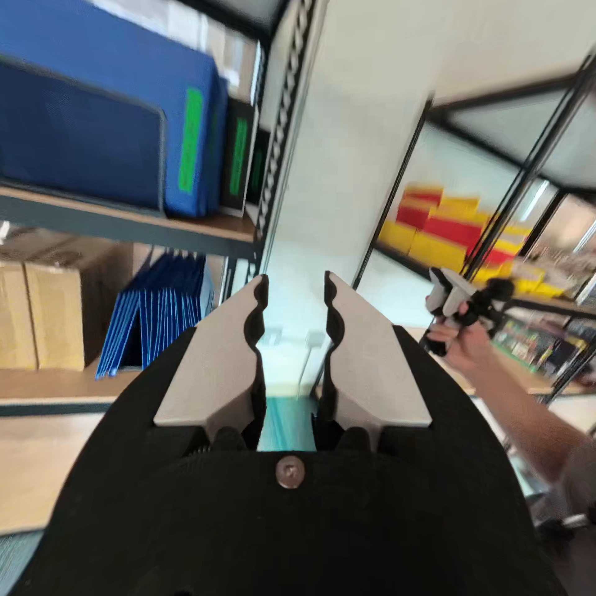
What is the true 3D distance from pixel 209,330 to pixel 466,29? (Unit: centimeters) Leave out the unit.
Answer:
166.7
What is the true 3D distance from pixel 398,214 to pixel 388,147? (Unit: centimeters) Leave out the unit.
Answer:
33.1
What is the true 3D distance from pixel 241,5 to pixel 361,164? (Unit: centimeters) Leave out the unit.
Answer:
69.3
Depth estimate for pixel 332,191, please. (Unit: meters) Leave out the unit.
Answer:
1.225
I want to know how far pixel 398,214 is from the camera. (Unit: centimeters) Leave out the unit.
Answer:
136.4
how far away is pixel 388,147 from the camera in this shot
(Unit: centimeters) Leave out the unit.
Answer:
119.7
